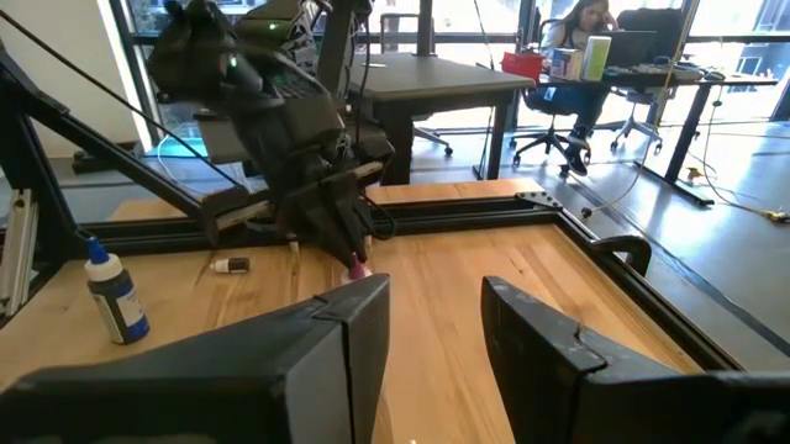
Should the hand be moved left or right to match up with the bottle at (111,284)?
left

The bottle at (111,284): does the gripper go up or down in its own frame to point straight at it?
down

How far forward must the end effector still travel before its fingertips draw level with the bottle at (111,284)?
245 millimetres

